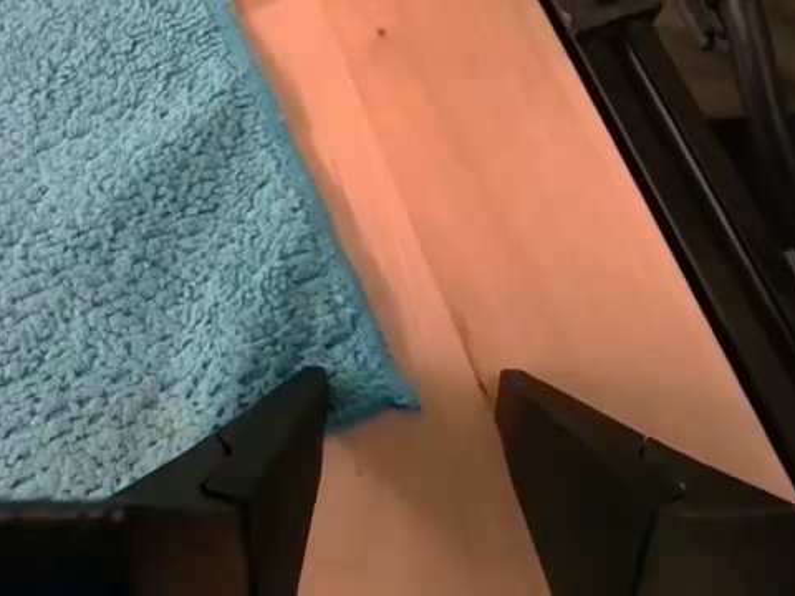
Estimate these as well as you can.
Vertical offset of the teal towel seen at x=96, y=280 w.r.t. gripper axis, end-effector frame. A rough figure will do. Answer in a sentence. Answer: In the wrist camera image, the vertical offset of the teal towel seen at x=96, y=280 from the gripper's pointing line is 2 centimetres up.
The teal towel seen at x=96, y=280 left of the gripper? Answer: Yes
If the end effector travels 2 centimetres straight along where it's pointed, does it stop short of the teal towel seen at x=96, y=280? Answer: No
